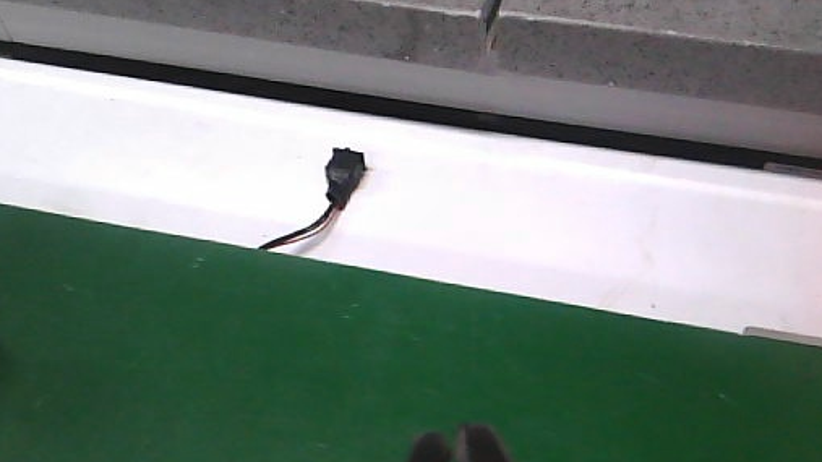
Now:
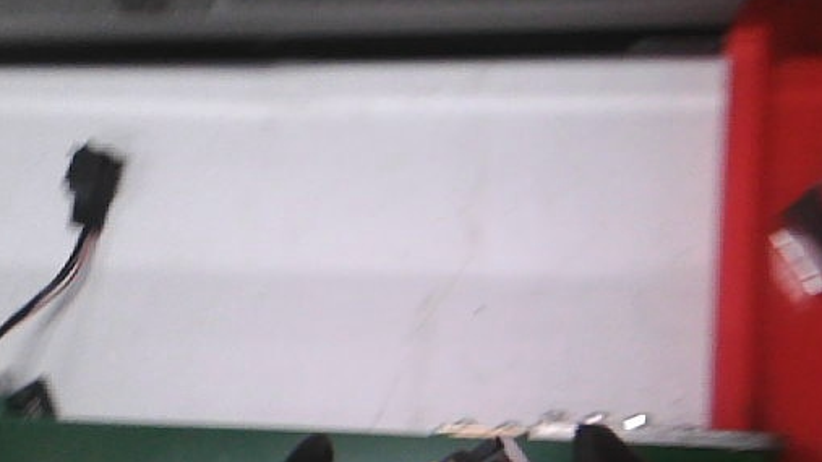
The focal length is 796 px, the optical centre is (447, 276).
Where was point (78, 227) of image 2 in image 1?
[332, 203]
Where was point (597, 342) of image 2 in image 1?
hidden
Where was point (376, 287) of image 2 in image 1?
[573, 281]
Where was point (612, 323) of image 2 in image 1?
hidden
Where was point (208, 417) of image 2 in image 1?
hidden
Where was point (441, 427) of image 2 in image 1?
hidden
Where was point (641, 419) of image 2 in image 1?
hidden
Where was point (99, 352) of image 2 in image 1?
hidden
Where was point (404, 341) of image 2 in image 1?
hidden
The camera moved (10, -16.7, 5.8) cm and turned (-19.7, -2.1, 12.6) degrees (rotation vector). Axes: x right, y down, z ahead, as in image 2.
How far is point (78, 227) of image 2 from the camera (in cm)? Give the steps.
In image 1: (332, 203)
Lens distortion: small
Without the rotation = (332, 203) rotated by (19.7, 2.1, -12.6) degrees = (306, -63)
Shift in y = -63 - 227 = -290 px
Pixels from centre = -63 - 276 = -339 px
Depth = (focal length × move down - pixels from centre × move ahead) / shift = (796 × (-16.7) - (-339) × 5.8) / (-290) = (-13293.2 - (-1966.2)) / (-290) = -11327 / (-290) = 39.1 cm
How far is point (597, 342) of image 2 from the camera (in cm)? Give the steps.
In image 1: hidden, so can't triangulate
Depth by eye ≈ 33.3 cm
